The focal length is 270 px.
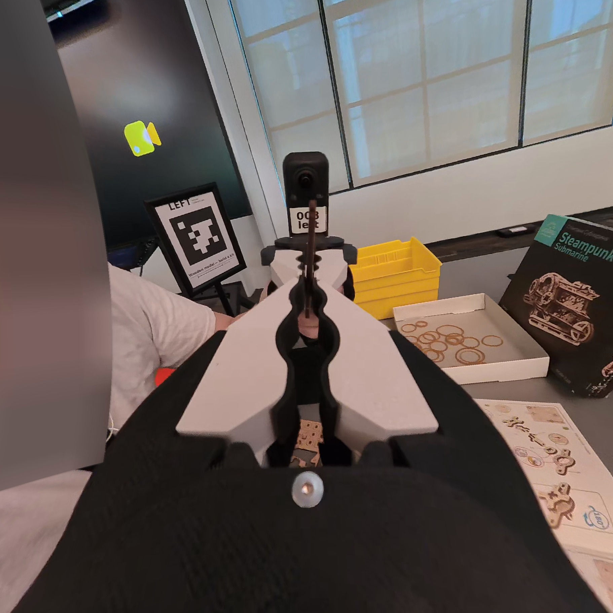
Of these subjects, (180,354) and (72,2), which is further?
(72,2)

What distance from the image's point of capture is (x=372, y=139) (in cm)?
255.6

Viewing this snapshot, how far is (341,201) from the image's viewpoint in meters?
2.762

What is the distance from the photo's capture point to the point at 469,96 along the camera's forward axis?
7.573ft

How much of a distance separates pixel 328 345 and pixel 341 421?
0.034 m

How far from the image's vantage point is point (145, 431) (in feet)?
0.215

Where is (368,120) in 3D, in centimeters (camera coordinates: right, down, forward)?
(57.5, -174.8, 249.0)

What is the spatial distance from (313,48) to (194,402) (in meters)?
3.182

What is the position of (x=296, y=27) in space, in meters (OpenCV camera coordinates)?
(-0.085, -2.378, 2.253)

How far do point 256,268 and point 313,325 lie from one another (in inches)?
109.85

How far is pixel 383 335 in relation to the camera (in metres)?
0.093

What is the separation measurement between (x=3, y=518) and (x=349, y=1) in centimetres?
333.1

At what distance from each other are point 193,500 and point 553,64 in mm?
3568

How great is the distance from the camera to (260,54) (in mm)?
2364

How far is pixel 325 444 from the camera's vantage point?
1.149 feet

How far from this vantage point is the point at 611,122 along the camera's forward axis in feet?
7.385

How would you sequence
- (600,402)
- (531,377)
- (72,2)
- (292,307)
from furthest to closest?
(72,2), (531,377), (600,402), (292,307)

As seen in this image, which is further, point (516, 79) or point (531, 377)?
point (516, 79)

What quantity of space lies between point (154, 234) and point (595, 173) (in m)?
3.666

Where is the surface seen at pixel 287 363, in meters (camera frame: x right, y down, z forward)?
(-0.006, 0.017, 0.083)

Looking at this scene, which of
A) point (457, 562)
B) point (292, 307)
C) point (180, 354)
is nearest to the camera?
point (457, 562)

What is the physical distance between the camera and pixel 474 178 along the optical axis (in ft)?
8.262

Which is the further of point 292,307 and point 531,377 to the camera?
point 531,377
